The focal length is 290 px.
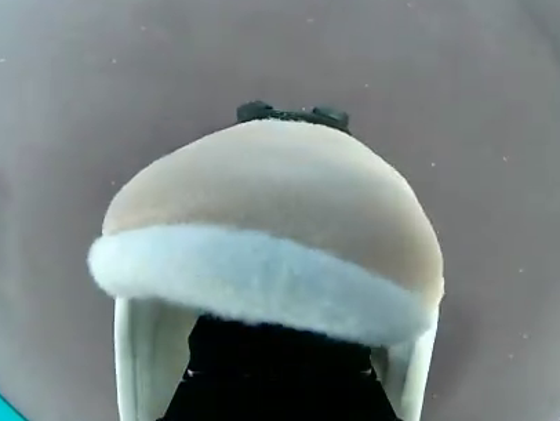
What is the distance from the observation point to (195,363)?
7.0cm

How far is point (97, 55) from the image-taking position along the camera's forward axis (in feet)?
0.458

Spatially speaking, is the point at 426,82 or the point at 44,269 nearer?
the point at 426,82

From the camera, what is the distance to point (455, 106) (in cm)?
13.1

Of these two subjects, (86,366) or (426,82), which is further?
(86,366)

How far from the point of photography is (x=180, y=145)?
5.53 inches

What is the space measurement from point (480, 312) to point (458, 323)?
0.017m

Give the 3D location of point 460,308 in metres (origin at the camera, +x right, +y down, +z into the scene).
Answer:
(0.102, 0.060, 0.139)

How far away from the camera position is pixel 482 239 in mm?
135

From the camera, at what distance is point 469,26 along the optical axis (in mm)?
126

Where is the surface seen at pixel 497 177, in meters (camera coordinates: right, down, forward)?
(0.124, -0.015, 0.132)

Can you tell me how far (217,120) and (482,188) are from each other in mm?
148

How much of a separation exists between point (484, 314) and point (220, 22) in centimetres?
23.1

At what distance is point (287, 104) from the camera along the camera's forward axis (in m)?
0.136

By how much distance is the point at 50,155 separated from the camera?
146 mm

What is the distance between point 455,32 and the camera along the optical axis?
0.416ft

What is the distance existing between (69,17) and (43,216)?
147mm

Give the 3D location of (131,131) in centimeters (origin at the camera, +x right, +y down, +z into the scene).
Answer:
(-8.2, -4.1, 14.1)

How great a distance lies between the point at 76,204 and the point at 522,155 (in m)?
0.273

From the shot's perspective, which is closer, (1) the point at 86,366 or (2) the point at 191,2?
(2) the point at 191,2

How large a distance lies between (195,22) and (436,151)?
0.151 m
